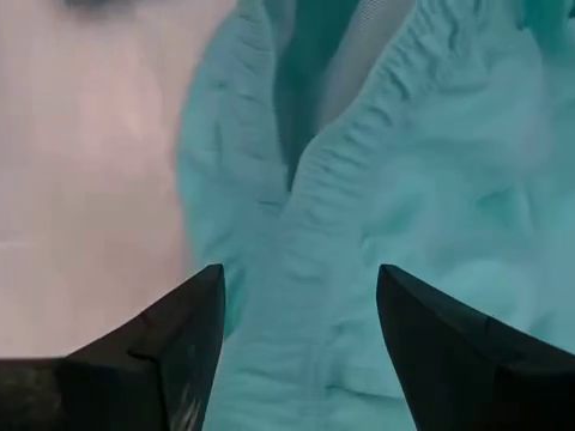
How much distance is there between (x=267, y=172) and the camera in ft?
0.702

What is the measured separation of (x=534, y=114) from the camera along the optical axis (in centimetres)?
23.0

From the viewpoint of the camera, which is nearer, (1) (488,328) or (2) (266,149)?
(1) (488,328)

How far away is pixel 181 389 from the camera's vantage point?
6.6cm

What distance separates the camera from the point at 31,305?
0.199 metres

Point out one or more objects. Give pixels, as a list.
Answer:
- ruffled waistband (359, 156)

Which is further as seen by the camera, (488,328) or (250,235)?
(250,235)

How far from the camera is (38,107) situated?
196 mm

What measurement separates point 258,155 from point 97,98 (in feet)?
0.296

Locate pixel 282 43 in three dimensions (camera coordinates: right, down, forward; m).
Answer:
(-0.003, -0.092, 0.210)

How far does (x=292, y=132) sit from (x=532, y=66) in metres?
0.141

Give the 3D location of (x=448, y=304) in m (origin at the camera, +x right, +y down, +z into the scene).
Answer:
(0.033, 0.018, 0.081)

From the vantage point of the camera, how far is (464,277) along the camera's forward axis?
0.769 feet

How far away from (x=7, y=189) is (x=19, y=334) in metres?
0.077

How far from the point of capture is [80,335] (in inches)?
8.03

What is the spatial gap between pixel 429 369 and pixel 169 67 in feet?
0.632

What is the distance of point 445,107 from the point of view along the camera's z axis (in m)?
0.217
